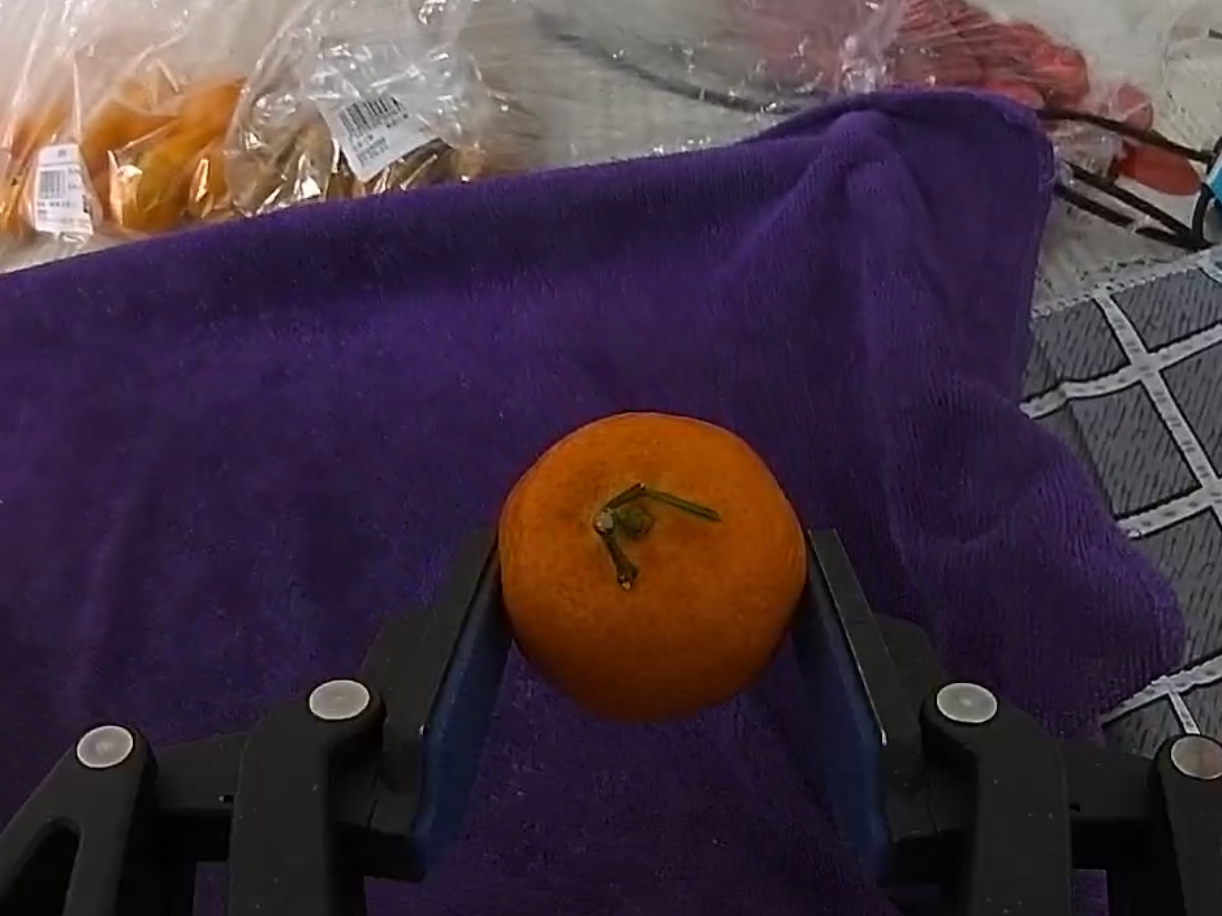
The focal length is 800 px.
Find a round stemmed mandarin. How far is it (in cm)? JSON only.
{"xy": [652, 567], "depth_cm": 9.4}
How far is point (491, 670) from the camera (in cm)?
9.3
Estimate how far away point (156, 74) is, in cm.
25.6
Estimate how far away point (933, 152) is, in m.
0.197
